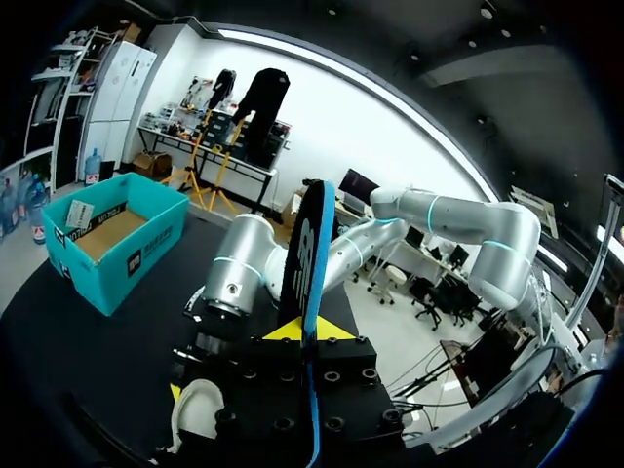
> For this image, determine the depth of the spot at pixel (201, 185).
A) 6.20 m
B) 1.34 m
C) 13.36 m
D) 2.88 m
D
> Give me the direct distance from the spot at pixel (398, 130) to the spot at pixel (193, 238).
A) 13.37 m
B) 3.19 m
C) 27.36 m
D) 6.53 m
B
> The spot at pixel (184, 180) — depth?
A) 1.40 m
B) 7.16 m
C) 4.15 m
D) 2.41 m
D
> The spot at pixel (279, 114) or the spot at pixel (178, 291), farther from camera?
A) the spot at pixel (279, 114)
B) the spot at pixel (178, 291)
A
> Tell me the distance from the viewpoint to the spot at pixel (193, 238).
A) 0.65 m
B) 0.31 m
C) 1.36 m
A
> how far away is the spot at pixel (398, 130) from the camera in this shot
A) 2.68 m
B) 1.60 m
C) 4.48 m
A
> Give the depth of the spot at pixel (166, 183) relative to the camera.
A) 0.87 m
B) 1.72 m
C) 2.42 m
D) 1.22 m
C
